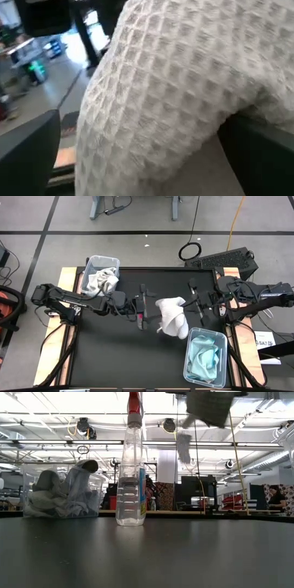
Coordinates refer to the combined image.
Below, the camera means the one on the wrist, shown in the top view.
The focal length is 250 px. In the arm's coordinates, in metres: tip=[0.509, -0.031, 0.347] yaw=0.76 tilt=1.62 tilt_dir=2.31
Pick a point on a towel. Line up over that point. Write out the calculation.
Towel: at (192, 73)
Going straight down, the gripper lands at: (141, 125)
Gap right in the image ≈ 0.023 m
Gap up in the image ≈ -0.021 m, after correcting for the viewing angle (in raw pixels, the point is above the landing spot)
Image right, in the arm's axes = (cos(yaw), sin(yaw)) = (cos(0.76), sin(0.76)) = (0.725, 0.689)
Image up, in the arm's axes = (-sin(yaw), cos(yaw)) = (-0.689, 0.725)
Move = gap right × image right + gap up × image up = 0.023 × (0.725, 0.689) + (-0.021) × (-0.689, 0.725) = (0.031, 0.001) m
New position = tip + move = (0.509, -0.031) + (0.031, 0.001) = (0.540, -0.030) m
Distance to move = √(0.031² + 0.001²) = 0.031 m
Lined up to begin with (within 0.02 m)? 0.031 ≥ 0.02, so no
